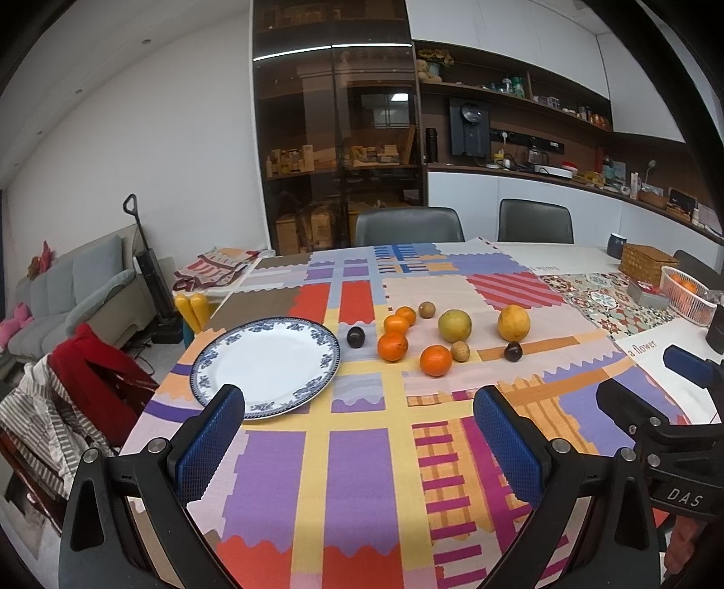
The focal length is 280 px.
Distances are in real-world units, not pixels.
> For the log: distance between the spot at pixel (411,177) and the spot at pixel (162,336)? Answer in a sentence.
It's about 6.7ft.
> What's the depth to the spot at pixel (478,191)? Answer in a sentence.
That's 4.1ft.
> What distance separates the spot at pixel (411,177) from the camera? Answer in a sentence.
I'd say 4.6ft.
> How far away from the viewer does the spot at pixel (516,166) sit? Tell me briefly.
Around 4.7ft.
